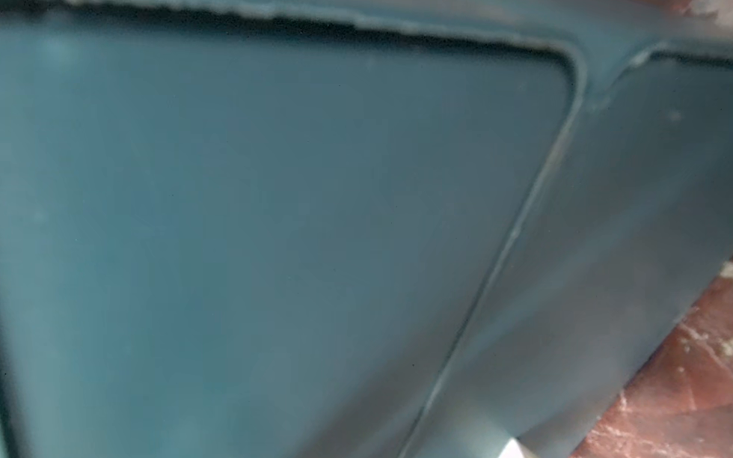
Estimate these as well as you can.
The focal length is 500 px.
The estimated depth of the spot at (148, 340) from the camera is 5.8cm.
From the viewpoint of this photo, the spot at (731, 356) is 13.6cm away.
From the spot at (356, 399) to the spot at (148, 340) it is 4.2cm.
